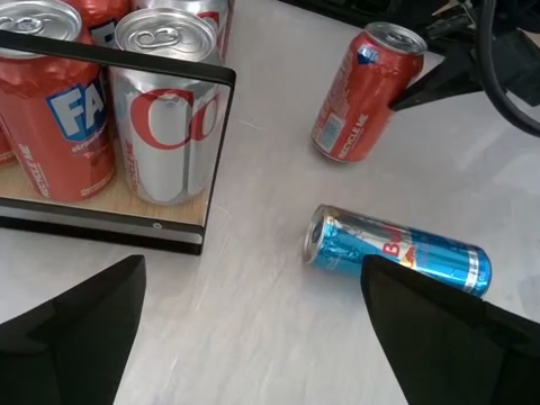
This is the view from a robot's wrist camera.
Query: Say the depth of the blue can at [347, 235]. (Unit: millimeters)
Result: 277 mm, roughly.
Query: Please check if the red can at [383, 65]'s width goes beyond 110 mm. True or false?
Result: False
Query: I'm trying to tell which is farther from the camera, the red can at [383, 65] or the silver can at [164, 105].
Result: I think the red can.
